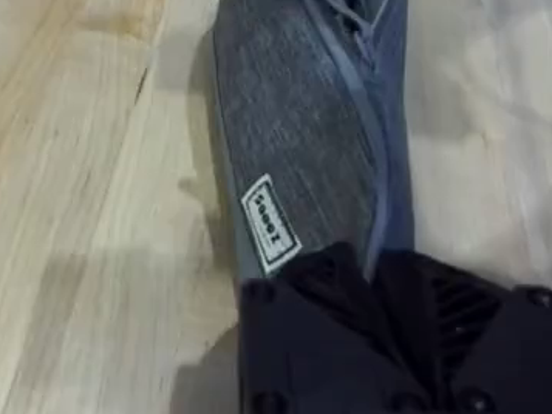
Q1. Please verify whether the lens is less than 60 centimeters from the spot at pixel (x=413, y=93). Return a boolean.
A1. True

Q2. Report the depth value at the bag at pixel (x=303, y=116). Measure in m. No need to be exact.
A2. It's roughly 0.23 meters from the lens.

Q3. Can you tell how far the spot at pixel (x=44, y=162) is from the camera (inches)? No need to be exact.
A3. Its depth is about 11 inches.

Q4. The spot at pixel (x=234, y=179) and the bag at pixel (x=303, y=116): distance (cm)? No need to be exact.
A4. Around 5 centimeters, point to point.

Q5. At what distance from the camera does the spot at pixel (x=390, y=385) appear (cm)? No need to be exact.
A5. Approximately 11 centimeters.

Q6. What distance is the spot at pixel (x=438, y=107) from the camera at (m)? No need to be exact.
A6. Somewhere near 0.37 meters.

